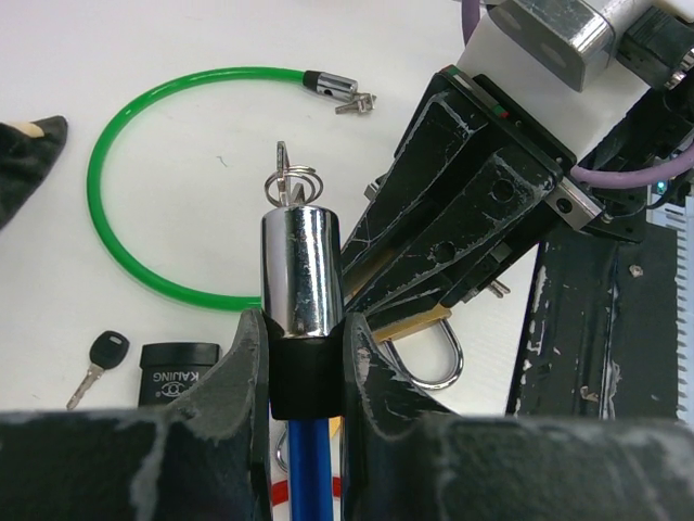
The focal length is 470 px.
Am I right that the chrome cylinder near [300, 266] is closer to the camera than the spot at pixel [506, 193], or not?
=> yes
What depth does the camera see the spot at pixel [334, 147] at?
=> 0.475 meters
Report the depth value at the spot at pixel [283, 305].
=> 0.129 meters
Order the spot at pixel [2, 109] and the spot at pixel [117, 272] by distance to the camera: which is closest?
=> the spot at pixel [117, 272]
